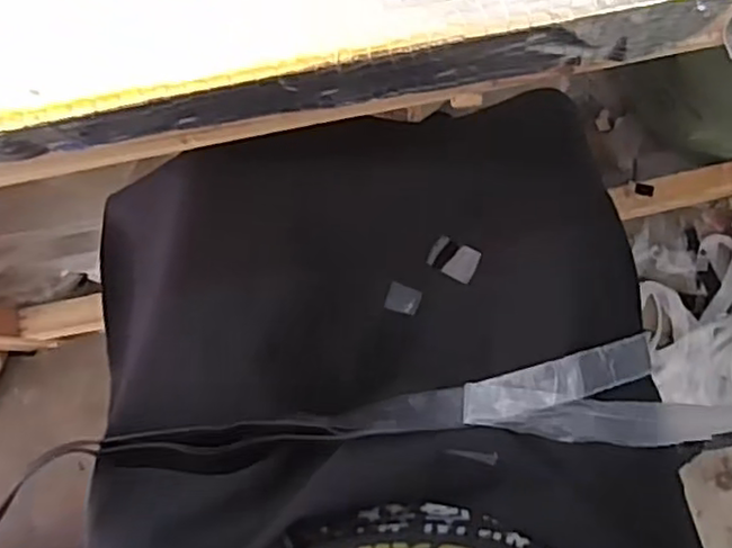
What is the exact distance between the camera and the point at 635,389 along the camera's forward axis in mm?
526

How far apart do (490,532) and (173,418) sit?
21.0cm

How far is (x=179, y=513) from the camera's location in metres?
0.471

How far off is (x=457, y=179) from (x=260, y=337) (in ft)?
0.564

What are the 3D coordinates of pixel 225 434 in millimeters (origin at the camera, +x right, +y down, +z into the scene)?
(-81, 94, 464)

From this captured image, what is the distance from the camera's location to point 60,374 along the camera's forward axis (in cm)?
113.6

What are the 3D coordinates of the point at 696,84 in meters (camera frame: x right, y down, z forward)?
(0.392, -0.224, 0.794)

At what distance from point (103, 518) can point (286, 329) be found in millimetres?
155

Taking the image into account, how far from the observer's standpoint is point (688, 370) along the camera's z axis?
1006mm

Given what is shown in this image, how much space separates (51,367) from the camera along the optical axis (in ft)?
3.720

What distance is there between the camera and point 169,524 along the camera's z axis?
0.469 m

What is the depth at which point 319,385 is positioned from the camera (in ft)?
1.669

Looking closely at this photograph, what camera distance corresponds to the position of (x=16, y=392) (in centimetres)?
112.5

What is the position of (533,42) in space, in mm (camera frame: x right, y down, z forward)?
(90, -124, 366)

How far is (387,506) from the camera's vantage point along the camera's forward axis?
0.462 metres
